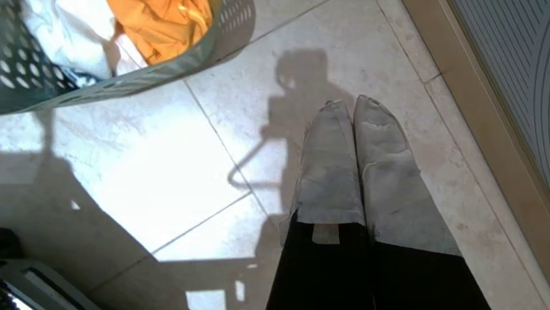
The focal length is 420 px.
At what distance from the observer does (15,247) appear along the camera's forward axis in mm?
606

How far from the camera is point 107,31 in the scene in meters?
0.50

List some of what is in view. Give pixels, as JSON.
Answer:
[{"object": "basket", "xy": [95, 91]}]

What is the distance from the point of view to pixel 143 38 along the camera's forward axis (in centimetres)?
51.1

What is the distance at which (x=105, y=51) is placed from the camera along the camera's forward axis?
50.6 centimetres

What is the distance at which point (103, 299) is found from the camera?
2.059 ft
